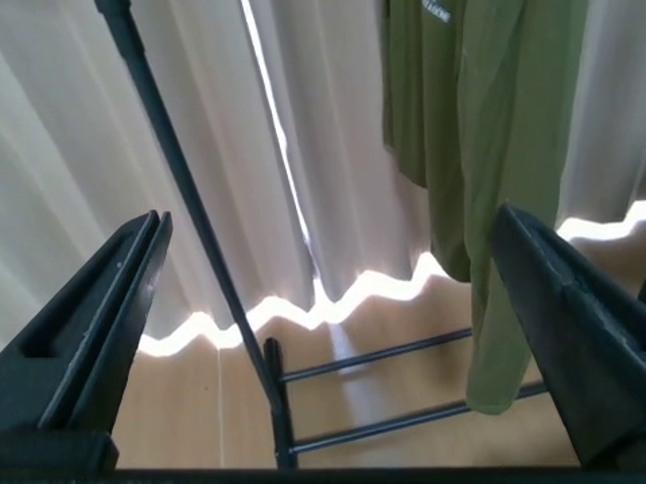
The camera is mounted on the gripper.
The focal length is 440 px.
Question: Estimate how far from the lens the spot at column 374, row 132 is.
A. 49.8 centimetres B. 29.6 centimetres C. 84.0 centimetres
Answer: C

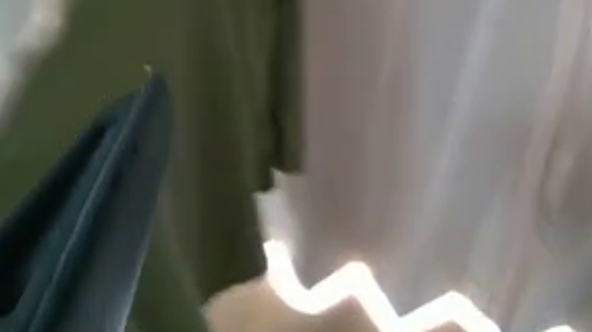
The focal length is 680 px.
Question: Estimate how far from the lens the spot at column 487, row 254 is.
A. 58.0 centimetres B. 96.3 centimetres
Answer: B

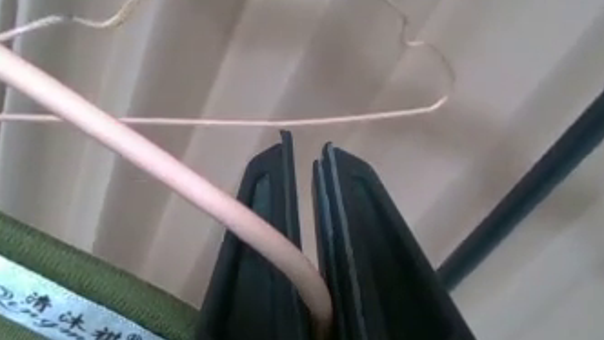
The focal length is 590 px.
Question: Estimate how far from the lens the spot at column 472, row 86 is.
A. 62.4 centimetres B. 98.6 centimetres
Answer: A

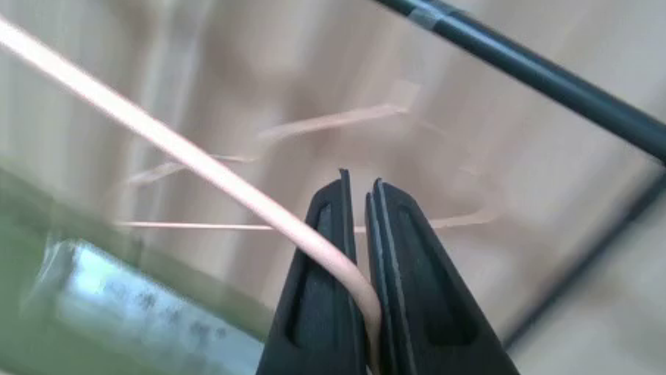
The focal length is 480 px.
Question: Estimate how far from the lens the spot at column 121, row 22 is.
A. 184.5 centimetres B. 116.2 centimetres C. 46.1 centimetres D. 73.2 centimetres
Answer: D

